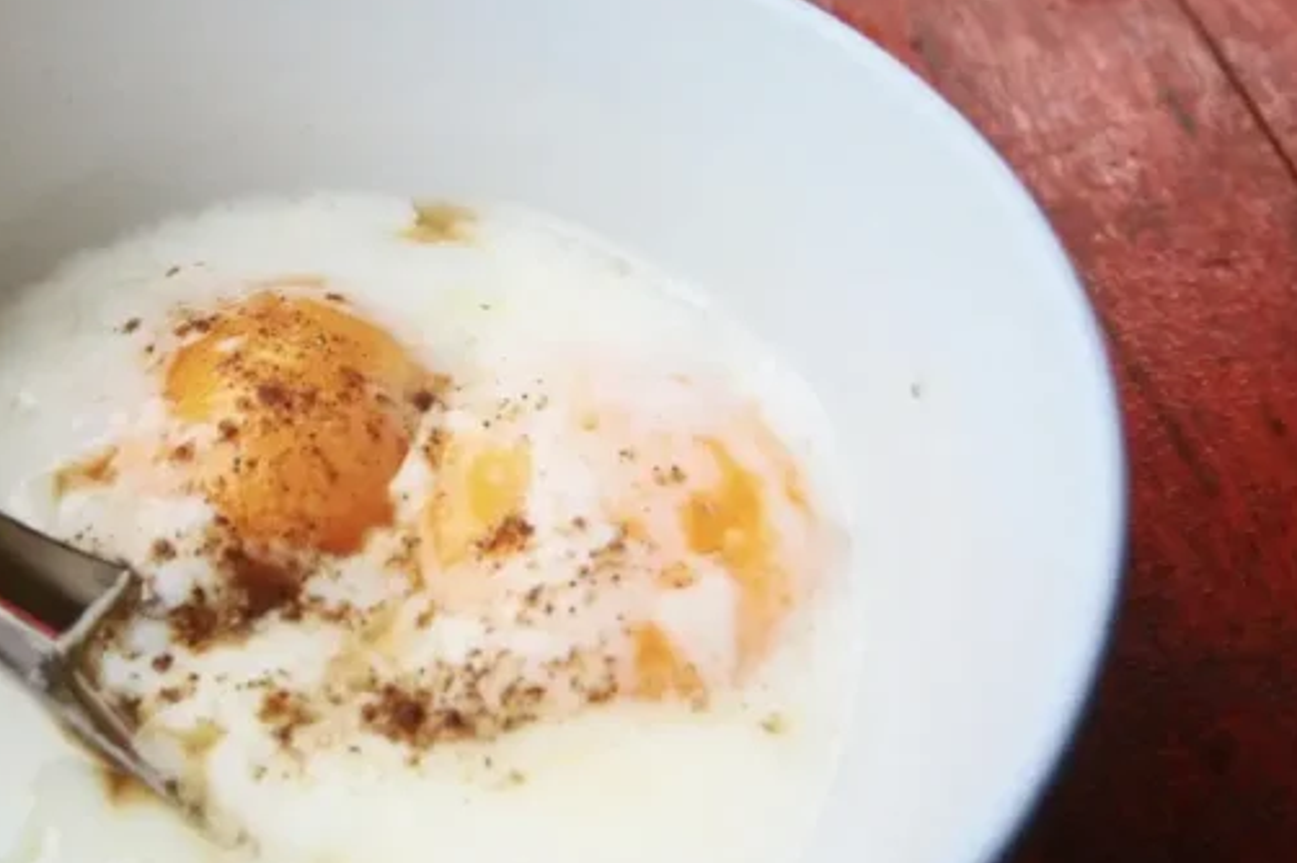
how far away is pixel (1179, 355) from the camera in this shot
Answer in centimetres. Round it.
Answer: 25 centimetres.
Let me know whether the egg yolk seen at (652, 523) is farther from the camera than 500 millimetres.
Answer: No
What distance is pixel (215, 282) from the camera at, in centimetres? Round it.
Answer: About 26 centimetres.
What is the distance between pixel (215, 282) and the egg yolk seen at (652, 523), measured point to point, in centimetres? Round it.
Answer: Approximately 6 centimetres.
